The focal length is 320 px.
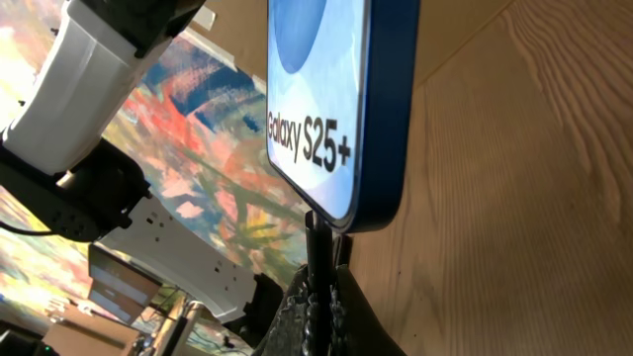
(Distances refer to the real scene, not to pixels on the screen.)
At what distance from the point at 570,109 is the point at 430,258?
24.2 centimetres

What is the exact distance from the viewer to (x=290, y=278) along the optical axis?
5.191 feet

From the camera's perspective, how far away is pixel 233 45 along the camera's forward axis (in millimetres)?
801

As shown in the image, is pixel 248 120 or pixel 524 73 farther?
pixel 248 120

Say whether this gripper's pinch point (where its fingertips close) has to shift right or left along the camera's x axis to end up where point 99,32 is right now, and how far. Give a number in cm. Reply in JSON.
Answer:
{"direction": "left", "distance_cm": 14.2}

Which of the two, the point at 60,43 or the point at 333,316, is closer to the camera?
the point at 333,316

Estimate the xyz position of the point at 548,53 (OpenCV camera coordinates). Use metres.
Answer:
(0.329, -0.172, 0.445)

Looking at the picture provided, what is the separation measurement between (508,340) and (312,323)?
308mm

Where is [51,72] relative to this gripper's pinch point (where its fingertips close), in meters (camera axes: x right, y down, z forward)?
(-0.192, -0.111, 0.139)

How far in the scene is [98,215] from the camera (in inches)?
13.13

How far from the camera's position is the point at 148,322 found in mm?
2415

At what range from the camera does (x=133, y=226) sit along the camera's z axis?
0.355 m

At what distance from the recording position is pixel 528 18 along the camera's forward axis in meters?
0.529

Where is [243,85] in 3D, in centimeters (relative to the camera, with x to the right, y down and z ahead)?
(-19.3, -25.2, 88.9)

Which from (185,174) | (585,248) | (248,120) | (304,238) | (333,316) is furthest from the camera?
(304,238)

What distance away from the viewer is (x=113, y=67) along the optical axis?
22.8 centimetres

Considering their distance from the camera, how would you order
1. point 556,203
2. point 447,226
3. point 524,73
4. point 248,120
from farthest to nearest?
point 248,120 → point 524,73 → point 447,226 → point 556,203

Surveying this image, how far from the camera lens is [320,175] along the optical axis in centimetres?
6.1

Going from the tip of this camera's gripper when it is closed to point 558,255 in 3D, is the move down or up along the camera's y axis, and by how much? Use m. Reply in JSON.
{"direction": "down", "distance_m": 0.038}

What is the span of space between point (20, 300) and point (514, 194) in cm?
407.3

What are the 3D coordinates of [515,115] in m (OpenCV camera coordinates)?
(0.276, -0.084, 0.435)

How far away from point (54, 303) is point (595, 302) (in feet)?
12.072

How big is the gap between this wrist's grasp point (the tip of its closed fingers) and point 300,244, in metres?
1.295

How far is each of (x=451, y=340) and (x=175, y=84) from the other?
92.2cm

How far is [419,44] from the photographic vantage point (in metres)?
0.692

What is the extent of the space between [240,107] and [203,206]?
1.878 feet

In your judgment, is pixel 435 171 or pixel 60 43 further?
pixel 435 171
